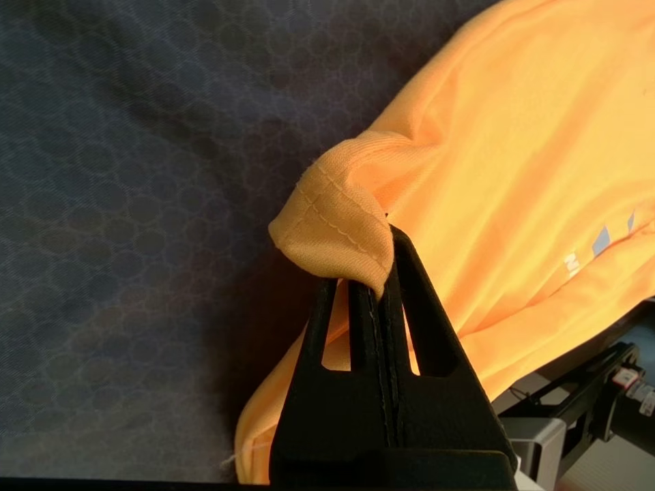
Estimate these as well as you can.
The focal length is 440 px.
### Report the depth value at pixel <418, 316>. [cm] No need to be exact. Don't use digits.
Ten centimetres.

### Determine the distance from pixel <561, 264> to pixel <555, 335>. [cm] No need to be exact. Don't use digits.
Four centimetres.

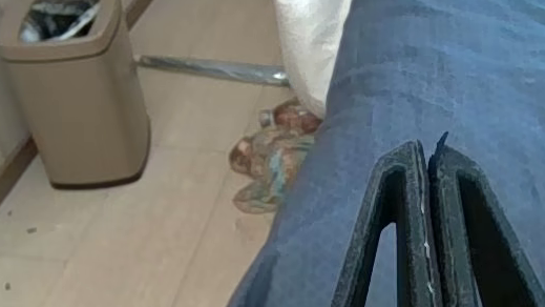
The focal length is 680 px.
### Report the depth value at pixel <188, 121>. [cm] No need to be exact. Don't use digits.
One hundred thirty centimetres.

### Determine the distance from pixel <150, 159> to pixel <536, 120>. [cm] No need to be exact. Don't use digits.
Ninety-two centimetres.

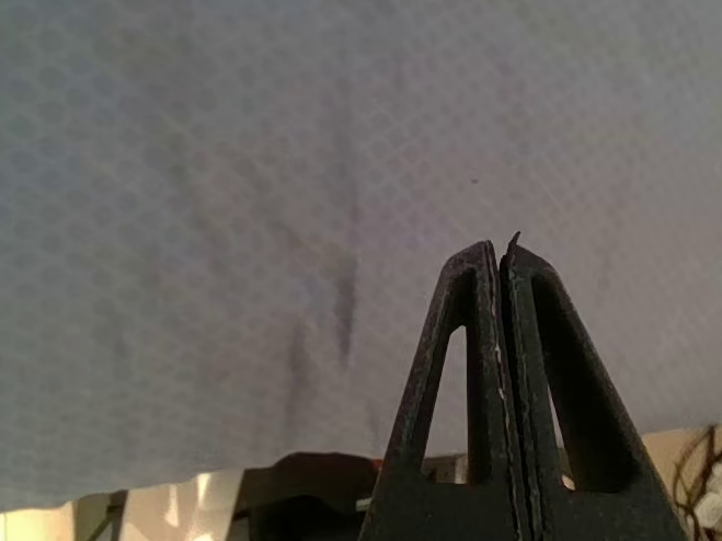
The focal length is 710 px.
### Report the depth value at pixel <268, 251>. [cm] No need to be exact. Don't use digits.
Twenty-three centimetres.

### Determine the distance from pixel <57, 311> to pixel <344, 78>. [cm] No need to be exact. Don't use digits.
Eleven centimetres.

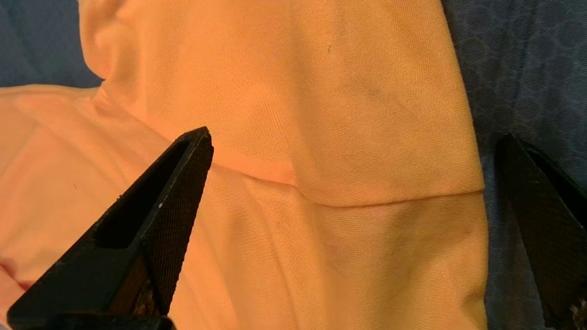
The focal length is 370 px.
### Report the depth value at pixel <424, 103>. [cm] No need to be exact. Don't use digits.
Eleven centimetres.

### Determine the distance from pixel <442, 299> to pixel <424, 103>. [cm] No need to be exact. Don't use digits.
Six centimetres.

